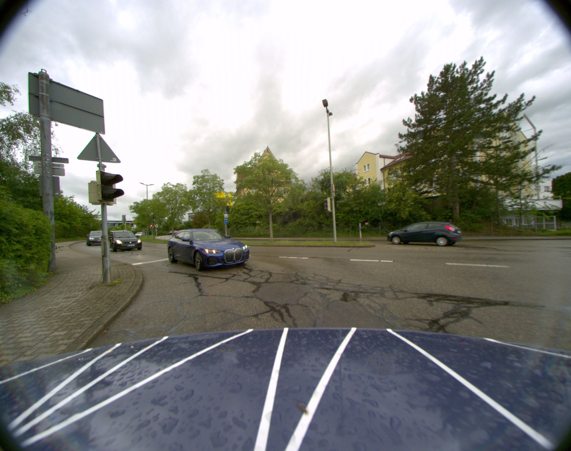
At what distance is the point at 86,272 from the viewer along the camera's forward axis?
7.45m

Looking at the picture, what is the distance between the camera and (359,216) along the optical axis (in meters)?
22.3

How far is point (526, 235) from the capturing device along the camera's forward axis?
15.5 m

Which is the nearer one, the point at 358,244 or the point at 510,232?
the point at 358,244

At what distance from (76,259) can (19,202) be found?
16.9ft

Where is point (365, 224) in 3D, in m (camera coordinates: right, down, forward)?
(8.65, -0.30, 21.92)

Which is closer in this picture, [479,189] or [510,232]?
[510,232]

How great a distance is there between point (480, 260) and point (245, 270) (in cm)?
795

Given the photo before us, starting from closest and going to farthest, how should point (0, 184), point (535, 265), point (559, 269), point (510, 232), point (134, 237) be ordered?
point (559, 269) < point (535, 265) < point (0, 184) < point (134, 237) < point (510, 232)

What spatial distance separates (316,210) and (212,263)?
19214 millimetres

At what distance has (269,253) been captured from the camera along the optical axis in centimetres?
1150

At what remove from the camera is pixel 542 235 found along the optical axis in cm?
1532

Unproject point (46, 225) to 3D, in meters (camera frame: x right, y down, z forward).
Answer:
(-6.78, -0.06, 5.65)

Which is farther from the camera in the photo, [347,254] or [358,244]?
[358,244]

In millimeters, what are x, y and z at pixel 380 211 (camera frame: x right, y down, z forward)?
(9872, -1669, 21099)

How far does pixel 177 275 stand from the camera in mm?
6935

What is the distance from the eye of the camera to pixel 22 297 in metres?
4.47

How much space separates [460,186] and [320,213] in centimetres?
1387

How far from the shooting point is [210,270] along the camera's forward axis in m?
6.54

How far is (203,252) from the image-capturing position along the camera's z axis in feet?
22.0

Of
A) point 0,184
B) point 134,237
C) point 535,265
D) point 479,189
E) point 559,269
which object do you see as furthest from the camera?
point 479,189

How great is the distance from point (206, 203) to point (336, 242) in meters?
12.2

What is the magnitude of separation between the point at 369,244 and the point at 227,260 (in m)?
8.13
